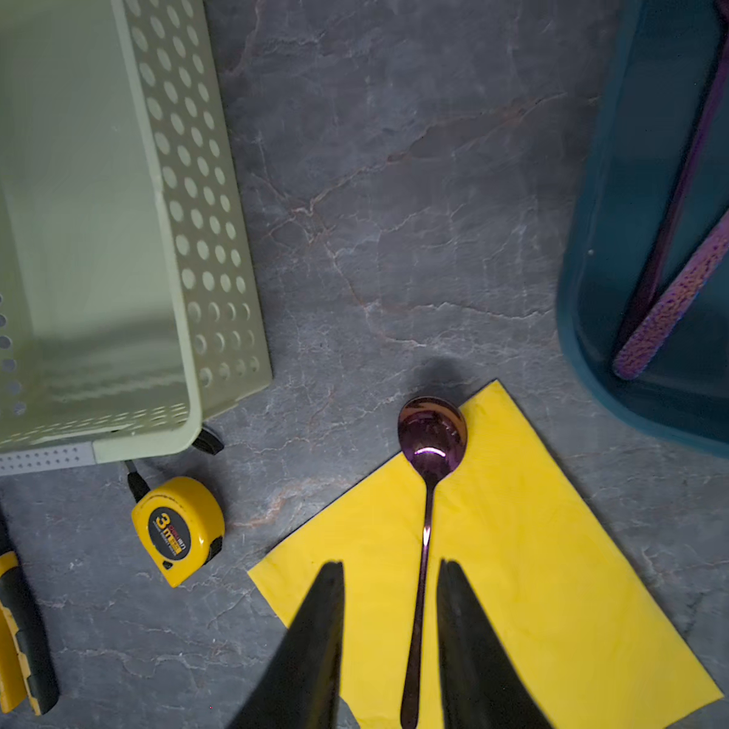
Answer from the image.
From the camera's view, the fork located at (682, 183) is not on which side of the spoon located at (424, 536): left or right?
left
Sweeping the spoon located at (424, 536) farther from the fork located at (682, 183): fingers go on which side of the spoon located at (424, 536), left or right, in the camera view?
right
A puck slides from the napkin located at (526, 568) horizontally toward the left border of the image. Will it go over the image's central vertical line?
yes
